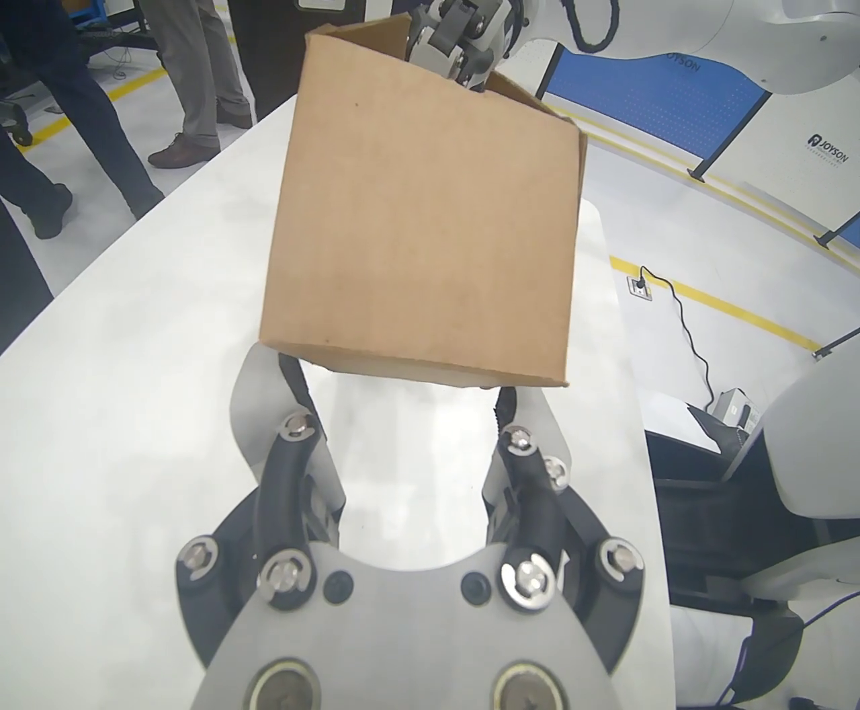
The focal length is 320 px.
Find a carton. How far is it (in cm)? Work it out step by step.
Pixel: (422, 221)
Edges: (282, 183), (578, 219)
Apparent span = sqrt((578 - 282)^2 + (219 - 183)^2) = 298 px
Actual span: about 8.4 cm
Depth = focal length * actual span / apparent span = 320 * 8.4 / 298 = 9.0 cm
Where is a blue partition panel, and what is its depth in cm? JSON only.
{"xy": [639, 93], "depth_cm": 223.3}
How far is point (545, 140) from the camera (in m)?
0.094
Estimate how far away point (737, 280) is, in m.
1.780
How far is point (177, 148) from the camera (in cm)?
128.5
